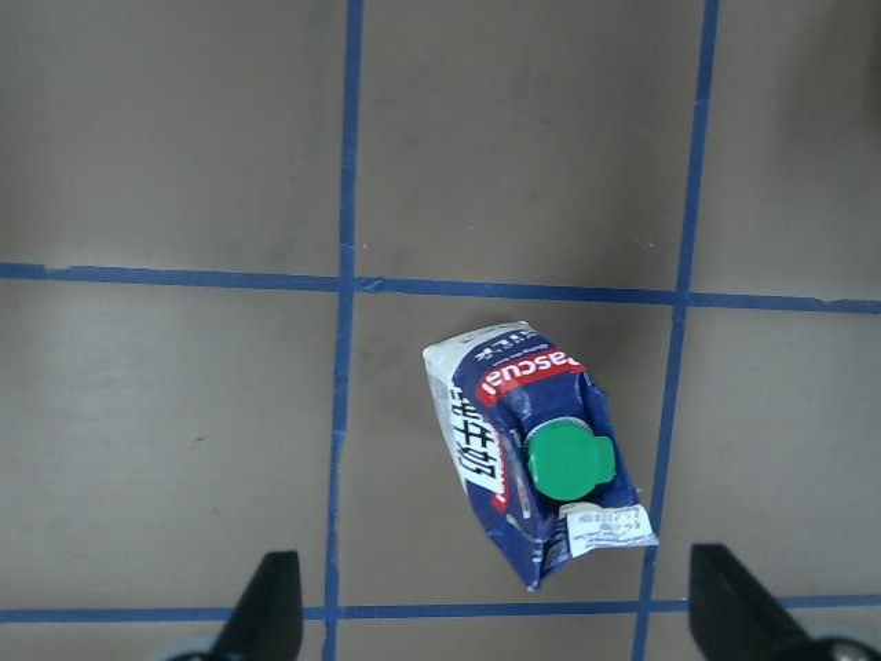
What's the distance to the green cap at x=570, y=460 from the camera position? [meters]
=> It's roughly 0.256 m from the lens.
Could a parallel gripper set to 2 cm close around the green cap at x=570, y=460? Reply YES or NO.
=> NO
